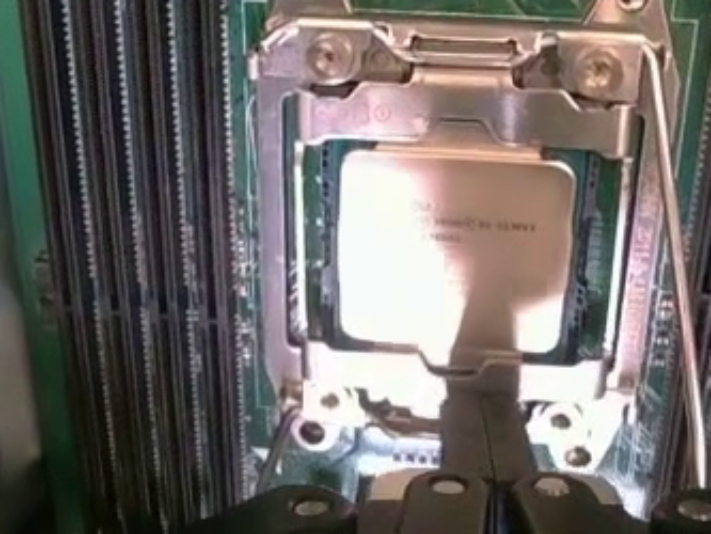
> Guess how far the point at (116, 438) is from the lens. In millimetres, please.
194 millimetres
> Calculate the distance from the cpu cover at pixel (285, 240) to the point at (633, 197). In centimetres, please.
6.5 centimetres
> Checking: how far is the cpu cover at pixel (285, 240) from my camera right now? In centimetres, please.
16.3 centimetres
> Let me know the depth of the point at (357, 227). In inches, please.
6.1 inches
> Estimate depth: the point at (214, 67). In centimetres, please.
15.0 centimetres
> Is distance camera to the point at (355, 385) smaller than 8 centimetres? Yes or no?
No
